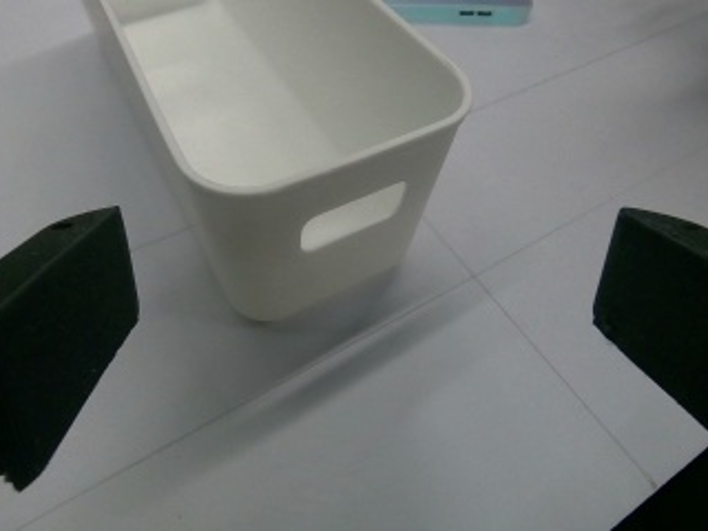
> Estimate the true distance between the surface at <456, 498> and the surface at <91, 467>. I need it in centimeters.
About 13.2 centimeters
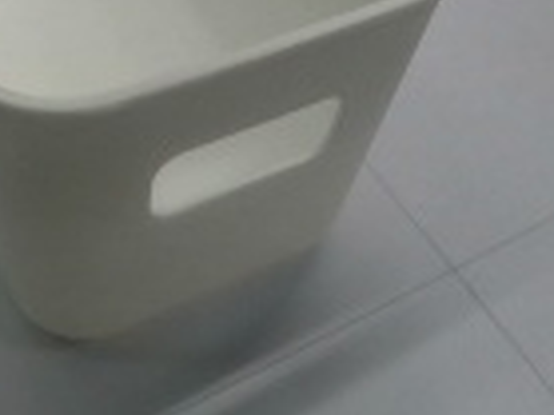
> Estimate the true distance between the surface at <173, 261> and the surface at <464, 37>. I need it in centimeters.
About 14.6 centimeters
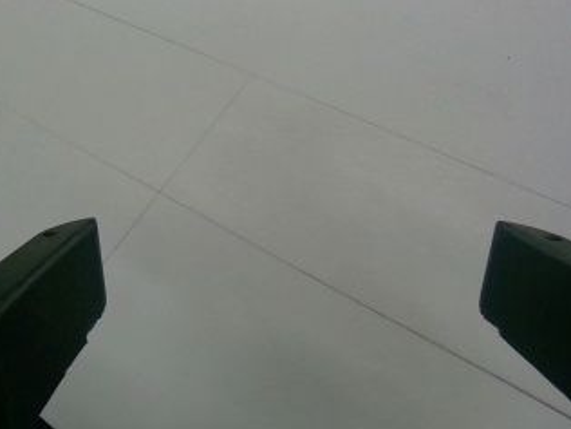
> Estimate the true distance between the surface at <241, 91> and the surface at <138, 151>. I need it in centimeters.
About 6.9 centimeters
